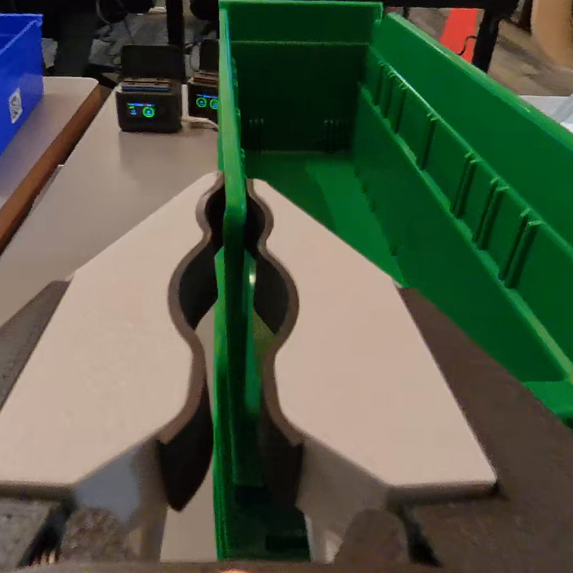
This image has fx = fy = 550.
Prompt: I'm trying to figure out if the surface at (22, 165) or the surface at (519, 64) is closer to the camera. Which?
Response: The surface at (22, 165)

Prompt: In the actual world, the surface at (550, 31) is how far from the surface at (427, 506)?
Response: 22.2 in

Prompt: What's the depth to the surface at (427, 506)?
Response: 2.6 in

Prompt: Which one is farther, camera-wise: the surface at (550, 31) or the surface at (183, 542)?
Response: The surface at (550, 31)

Prompt: How far from the camera would you say the surface at (355, 99) is?
Response: 14.1 in

Prompt: From this vantage point, how far off is the surface at (323, 418)?
Response: 3.0 in

Prompt: The surface at (355, 99) is how far from the surface at (183, 542)?
Response: 10.8 in

